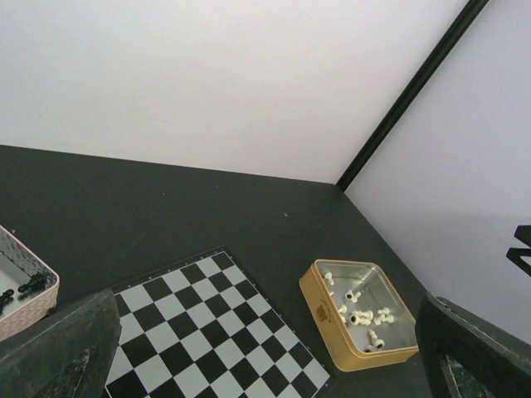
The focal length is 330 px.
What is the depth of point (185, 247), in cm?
55.3
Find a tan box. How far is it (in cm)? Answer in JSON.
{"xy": [347, 340], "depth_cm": 49.1}
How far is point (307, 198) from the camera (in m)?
0.895
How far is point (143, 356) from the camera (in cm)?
37.3
